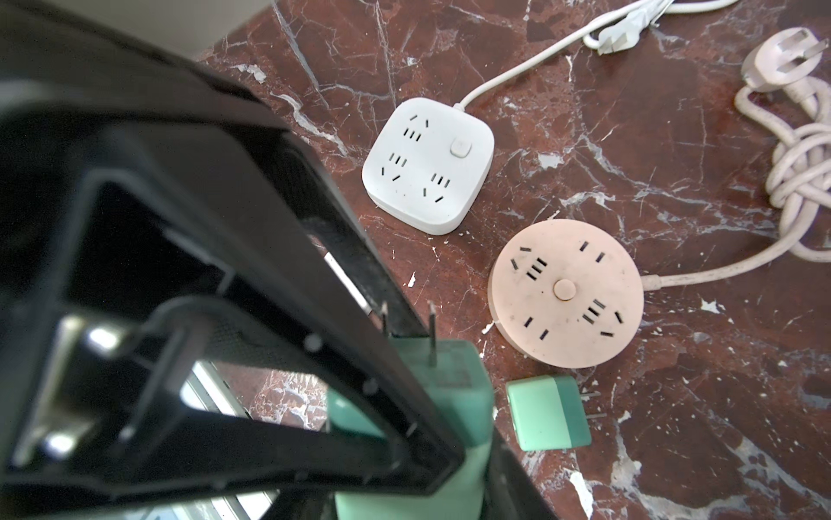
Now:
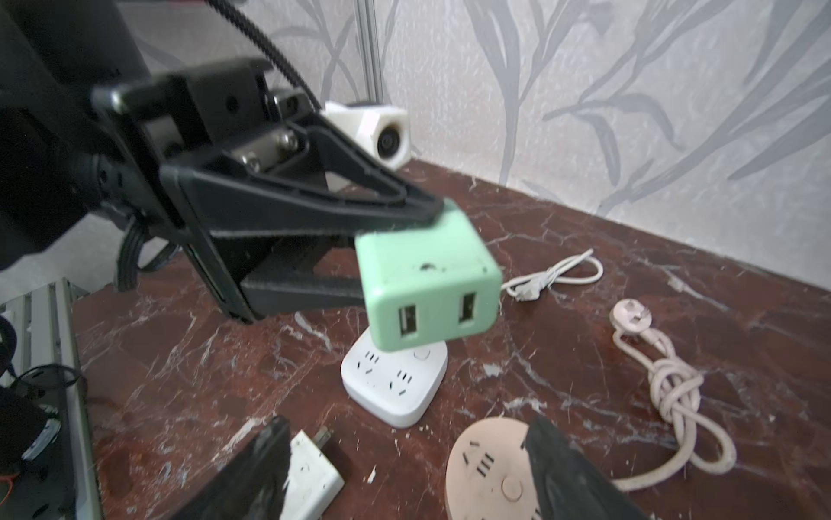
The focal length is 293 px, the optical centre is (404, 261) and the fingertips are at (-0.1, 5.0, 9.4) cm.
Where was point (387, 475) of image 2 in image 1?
[427, 280]
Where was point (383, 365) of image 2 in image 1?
[413, 168]
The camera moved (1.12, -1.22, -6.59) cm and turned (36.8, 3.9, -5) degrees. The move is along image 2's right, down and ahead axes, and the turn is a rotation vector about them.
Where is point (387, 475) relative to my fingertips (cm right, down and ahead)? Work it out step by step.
In image 1: (427, 280)
Lens distortion: small, but non-square pixels can throw off triangulation
Estimated depth ≈ 26.4 cm
Right of the camera ≈ -1.6 cm
Down from the camera ≈ 18.0 cm
Offset = (right, down, depth) - fingertips = (-1.6, 18.0, 26.4) - (-0.1, 5.0, 9.4) = (-1.5, 13.0, 17.0) cm
Would closing now pinch that exact spot? no
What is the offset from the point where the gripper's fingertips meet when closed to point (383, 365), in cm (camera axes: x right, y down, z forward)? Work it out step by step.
In image 1: (413, 168)
Lens distortion: small
Corrected for the turn = (413, 168) rotated by (-36.8, -3.9, 5) degrees = (392, 363)
Shift in x = 392 - 383 = 9 px, too small to triangulate
Estimated depth ≈ 30.8 cm
Right of the camera ≈ -2.2 cm
Down from the camera ≈ 10.1 cm
Offset = (right, down, depth) - fingertips = (-2.2, 10.1, 30.8) - (-0.1, 5.0, 9.4) = (-2.1, 5.1, 21.4) cm
Would closing now pinch that exact spot? no
